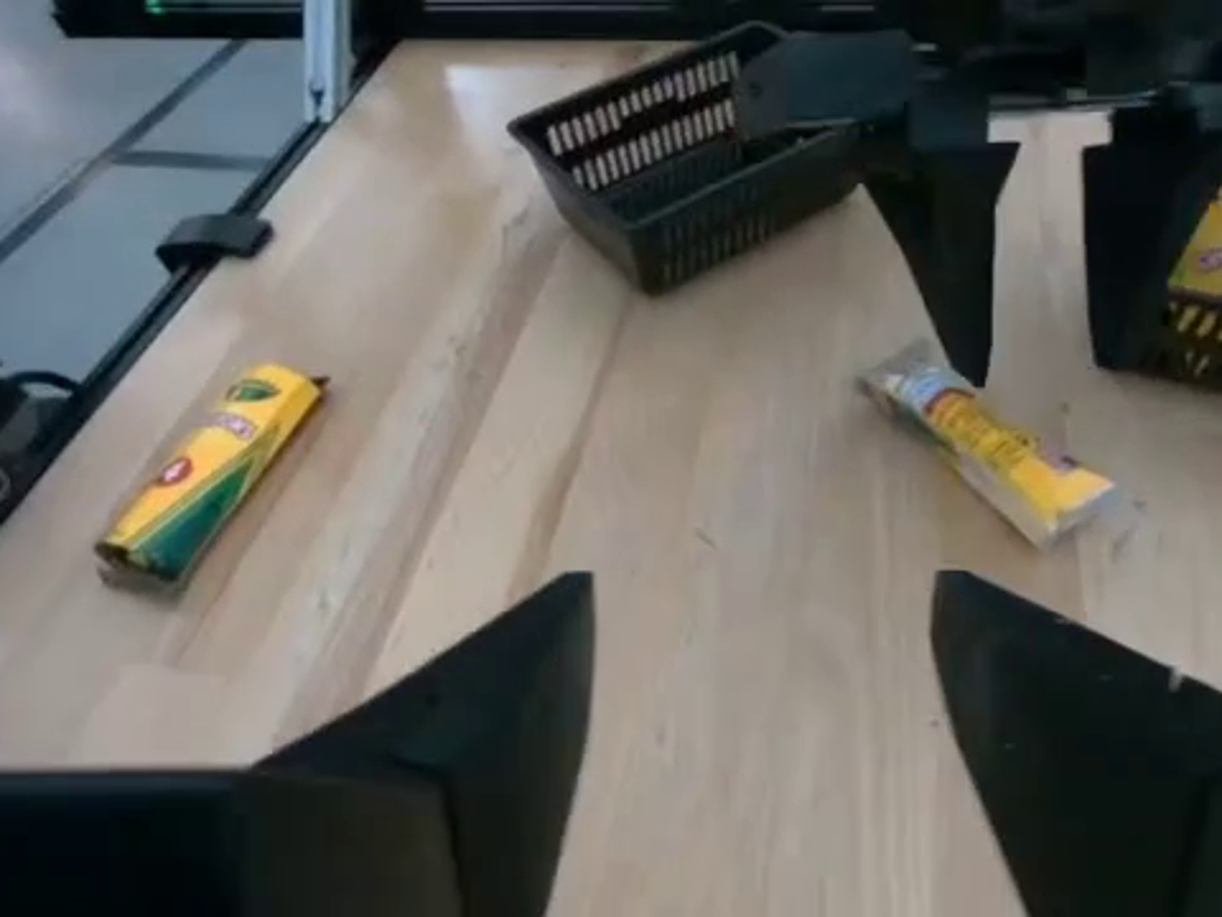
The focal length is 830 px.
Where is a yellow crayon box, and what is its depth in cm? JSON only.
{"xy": [151, 548], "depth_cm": 30.1}
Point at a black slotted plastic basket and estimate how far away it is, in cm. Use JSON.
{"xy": [591, 141], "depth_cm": 41.8}
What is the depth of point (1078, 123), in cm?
45.3
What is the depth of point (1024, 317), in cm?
36.3
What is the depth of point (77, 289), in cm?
175.7
